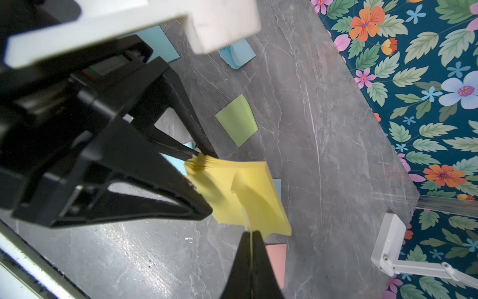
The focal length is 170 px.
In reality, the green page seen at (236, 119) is 67 millimeters wide.
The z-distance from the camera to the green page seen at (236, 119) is 336 millimeters.
